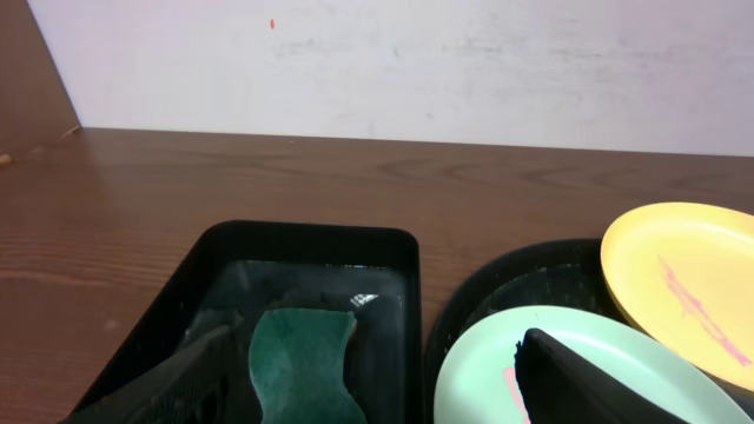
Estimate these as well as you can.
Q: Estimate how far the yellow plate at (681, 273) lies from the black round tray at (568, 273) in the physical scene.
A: 9.0cm
